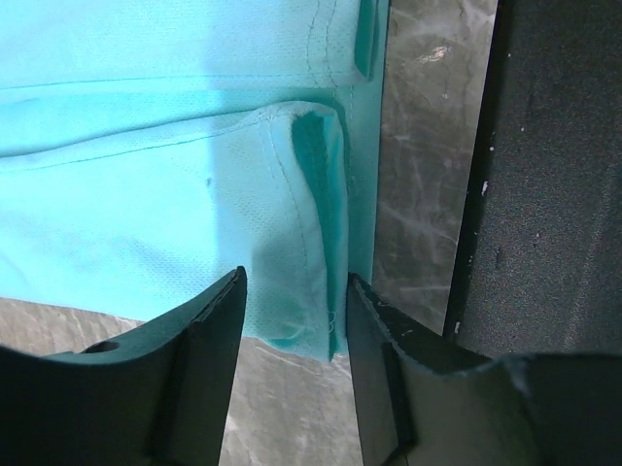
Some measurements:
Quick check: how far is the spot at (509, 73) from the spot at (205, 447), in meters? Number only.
0.139
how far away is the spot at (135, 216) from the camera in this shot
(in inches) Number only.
6.8
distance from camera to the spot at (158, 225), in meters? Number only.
0.169
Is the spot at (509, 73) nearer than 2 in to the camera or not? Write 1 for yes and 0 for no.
0
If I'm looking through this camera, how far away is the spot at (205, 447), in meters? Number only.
0.096
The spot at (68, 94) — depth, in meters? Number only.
0.171
